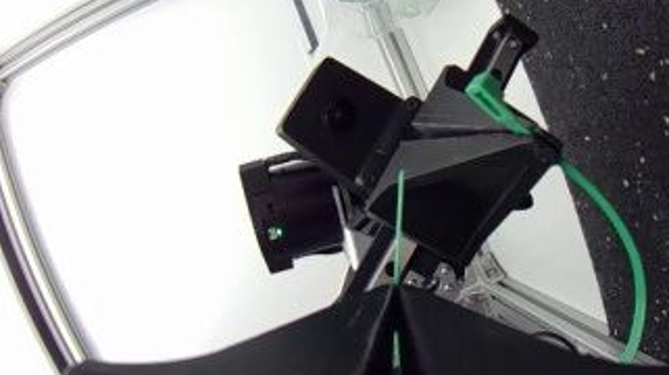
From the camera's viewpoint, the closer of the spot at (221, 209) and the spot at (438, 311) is the spot at (438, 311).
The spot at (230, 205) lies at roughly 31.2 in from the camera.
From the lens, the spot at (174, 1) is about 29.8 in away.
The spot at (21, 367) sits 26.4 in from the camera.
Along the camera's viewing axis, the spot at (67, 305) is 30.4 in out.
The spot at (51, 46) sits 28.2 in from the camera.
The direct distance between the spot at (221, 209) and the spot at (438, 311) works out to 29.0 in.
